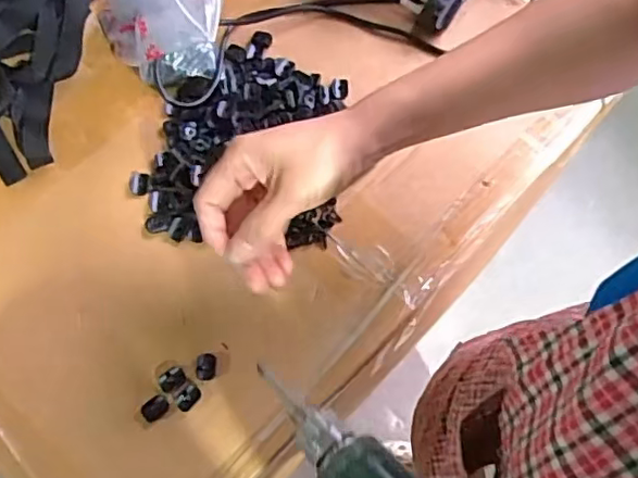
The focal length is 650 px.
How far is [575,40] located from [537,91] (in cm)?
3.7

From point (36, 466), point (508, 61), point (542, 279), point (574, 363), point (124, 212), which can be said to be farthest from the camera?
point (542, 279)

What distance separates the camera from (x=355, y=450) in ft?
1.029

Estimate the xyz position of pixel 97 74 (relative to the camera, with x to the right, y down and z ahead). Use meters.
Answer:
(-0.198, -0.147, 0.575)

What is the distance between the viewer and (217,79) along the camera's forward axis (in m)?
0.568

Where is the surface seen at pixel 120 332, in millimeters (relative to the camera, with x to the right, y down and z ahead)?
(-154, 73, 499)

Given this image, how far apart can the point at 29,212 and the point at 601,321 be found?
0.437m

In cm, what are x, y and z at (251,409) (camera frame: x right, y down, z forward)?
(-4.9, 12.4, 47.1)

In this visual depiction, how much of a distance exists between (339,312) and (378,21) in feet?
0.910

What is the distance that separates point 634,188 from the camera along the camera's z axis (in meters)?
1.506

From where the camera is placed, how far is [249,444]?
1.513 feet

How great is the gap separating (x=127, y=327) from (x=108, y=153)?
154 millimetres

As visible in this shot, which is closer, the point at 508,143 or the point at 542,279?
the point at 508,143

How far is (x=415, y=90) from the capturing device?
0.401 m

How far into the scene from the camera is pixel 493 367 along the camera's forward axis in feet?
1.672

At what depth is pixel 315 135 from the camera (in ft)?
1.319

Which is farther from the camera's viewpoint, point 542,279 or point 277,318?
point 542,279

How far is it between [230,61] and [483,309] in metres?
0.959

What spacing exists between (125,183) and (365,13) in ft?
0.873

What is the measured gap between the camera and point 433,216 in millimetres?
526

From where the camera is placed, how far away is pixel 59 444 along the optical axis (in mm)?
470

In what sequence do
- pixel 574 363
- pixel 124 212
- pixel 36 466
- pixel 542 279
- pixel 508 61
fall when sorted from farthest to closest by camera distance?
pixel 542 279 > pixel 124 212 > pixel 36 466 > pixel 508 61 > pixel 574 363
